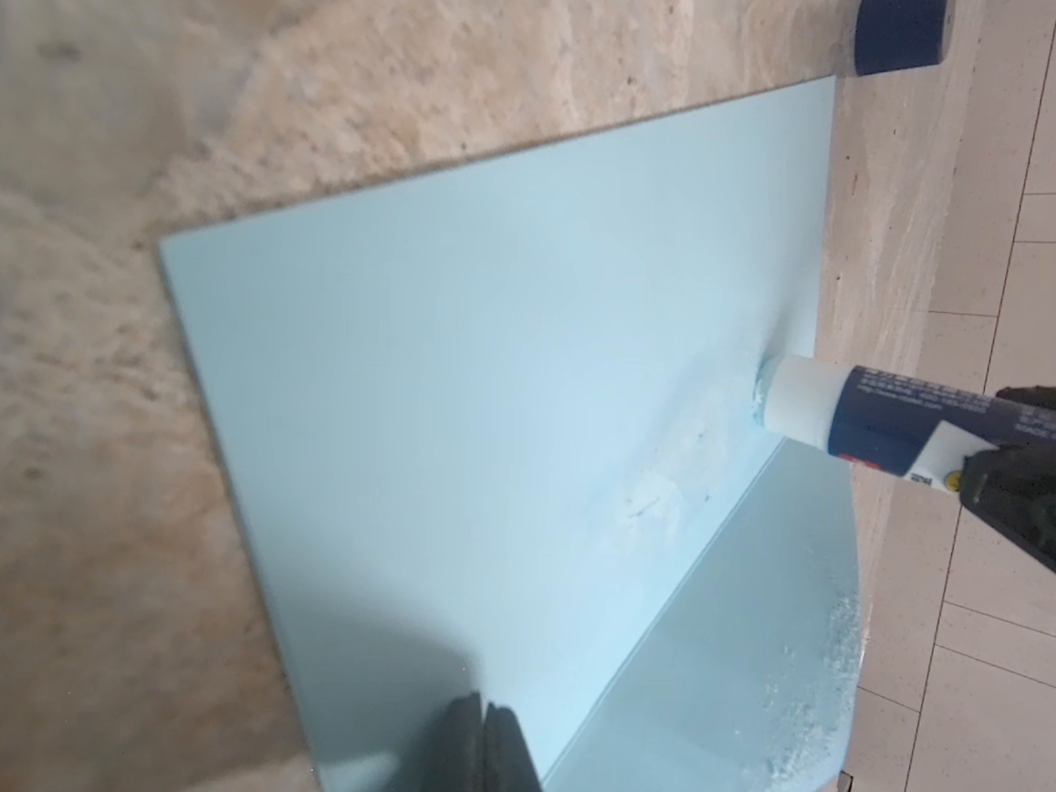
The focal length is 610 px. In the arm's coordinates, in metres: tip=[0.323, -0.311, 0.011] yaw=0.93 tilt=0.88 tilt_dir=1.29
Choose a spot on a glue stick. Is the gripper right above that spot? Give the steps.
Glue stick: at (910, 427)
Where the gripper would land: (451, 723)
Gap right in the picture ~ 0.127 m
Gap up in the picture ~ 0.026 m
Picture right, in the arm's axes = (cos(yaw), sin(yaw)) = (cos(0.93), sin(0.93)) = (0.598, 0.802)
Picture up, in the arm's axes = (-sin(yaw), cos(yaw)) = (-0.802, 0.598)
Move = gap right * picture right + gap up * picture up = 0.127 * (0.598, 0.802) + 0.026 * (-0.802, 0.598) = (0.055, 0.117) m
Target = tip + move = (0.323, -0.311) + (0.055, 0.117) = (0.378, -0.194) m
Length of the move = sqrt(0.055**2 + 0.117**2) = 0.129 m
Lined up (within 0.02 m)? 0.129 >= 0.02, so no
